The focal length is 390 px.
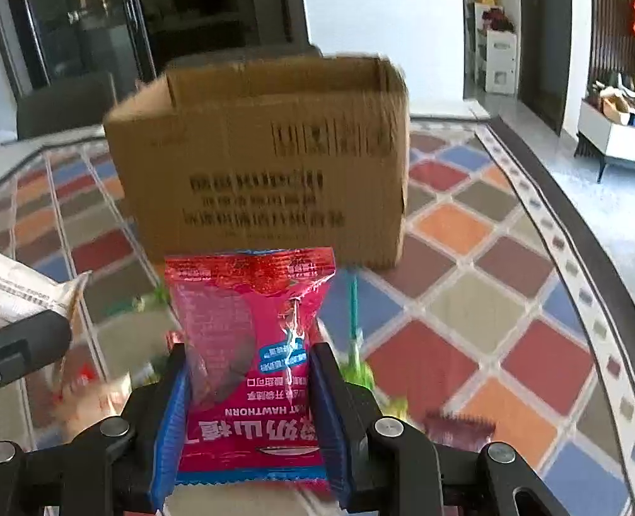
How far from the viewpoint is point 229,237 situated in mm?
317

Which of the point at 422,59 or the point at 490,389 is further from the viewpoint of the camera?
the point at 422,59

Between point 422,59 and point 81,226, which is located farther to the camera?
point 422,59

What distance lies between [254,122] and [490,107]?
3163 mm

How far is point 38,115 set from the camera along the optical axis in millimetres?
839

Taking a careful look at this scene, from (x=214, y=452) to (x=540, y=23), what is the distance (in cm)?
375.9

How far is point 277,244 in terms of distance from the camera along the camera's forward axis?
0.319m

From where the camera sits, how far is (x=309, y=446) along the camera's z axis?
9.7cm

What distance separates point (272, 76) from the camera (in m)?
0.359

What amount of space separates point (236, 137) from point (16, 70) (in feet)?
6.716

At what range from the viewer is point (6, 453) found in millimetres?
52

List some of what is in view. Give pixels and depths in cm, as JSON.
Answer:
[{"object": "brown bar", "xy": [458, 425], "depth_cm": 21.0}, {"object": "red hawthorn snack bag", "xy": [253, 350], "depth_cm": 10.0}]

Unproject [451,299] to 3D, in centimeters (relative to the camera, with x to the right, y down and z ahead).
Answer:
(10.8, 3.3, 30.0)

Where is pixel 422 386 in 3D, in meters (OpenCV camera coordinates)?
(0.071, 0.083, 0.241)

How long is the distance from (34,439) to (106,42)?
183.3 centimetres

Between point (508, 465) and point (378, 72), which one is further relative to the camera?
point (378, 72)

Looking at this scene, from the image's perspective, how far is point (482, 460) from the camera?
0.231 ft

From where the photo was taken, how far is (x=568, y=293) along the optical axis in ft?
0.958
